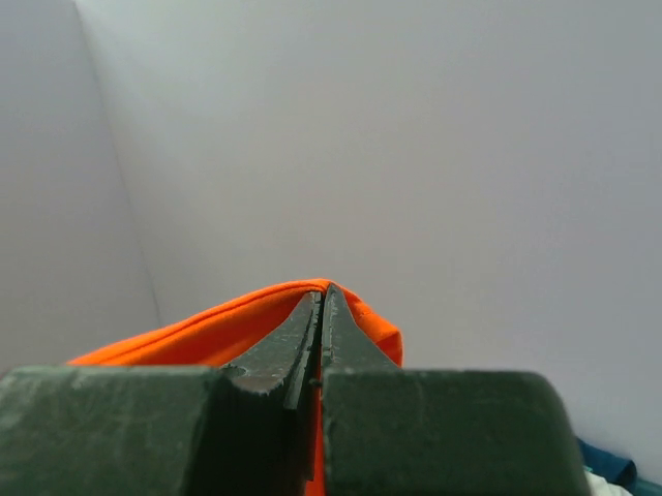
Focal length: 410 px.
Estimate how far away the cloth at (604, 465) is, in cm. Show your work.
True size ≈ 4.2 cm
Edges: (600, 477), (610, 453)
Apparent size = sqrt((610 - 600)^2 + (477 - 453)^2) = 26 px
Depth = focal length * true size / apparent size = 410 * 4.2 / 26 = 66.2 cm
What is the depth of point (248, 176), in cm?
76.6
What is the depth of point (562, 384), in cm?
65.1
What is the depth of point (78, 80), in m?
0.818
